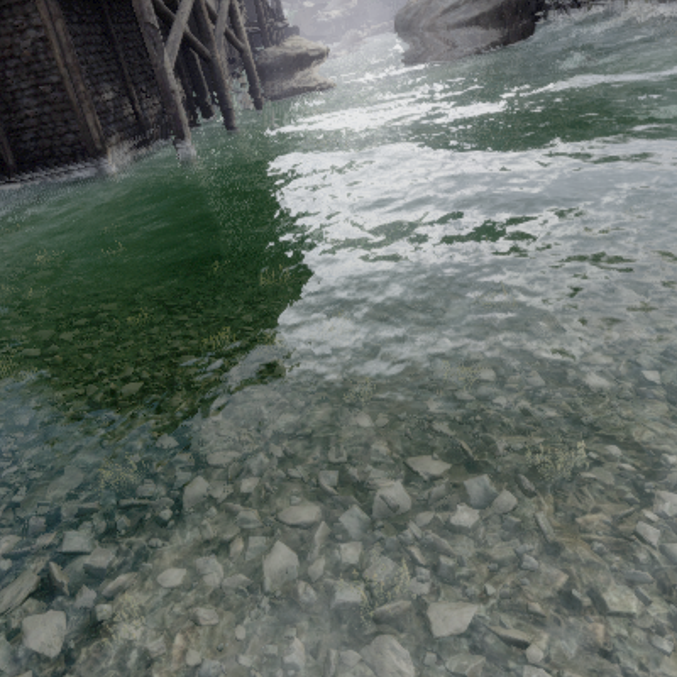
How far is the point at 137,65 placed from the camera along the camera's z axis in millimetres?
15732

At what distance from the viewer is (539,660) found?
8.82ft

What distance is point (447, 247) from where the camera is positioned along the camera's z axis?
6.77m

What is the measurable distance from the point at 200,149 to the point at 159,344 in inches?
440

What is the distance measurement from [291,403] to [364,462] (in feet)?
3.08

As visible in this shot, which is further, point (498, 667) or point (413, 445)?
point (413, 445)

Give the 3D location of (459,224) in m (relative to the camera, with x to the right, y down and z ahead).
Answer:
(1.58, -1.55, 7.36)

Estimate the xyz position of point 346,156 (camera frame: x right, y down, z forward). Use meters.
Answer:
(0.13, -4.01, 11.69)

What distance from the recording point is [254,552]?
131 inches

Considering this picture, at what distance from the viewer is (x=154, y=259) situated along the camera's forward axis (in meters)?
7.82

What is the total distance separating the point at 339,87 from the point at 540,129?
1318 centimetres

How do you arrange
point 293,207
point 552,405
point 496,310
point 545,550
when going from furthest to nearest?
1. point 293,207
2. point 496,310
3. point 552,405
4. point 545,550

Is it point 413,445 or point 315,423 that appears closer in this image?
point 413,445

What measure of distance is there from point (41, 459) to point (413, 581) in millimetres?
3059

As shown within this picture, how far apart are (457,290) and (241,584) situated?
12.3ft

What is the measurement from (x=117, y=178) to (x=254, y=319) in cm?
939

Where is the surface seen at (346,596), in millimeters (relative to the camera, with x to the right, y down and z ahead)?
(21, 1331, 2947)

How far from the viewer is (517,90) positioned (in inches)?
570

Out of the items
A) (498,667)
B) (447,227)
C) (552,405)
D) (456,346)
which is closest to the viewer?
(498,667)

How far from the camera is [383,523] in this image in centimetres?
341

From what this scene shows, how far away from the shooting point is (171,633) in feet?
9.62

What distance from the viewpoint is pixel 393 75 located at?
859 inches

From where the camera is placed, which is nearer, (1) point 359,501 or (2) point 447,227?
(1) point 359,501
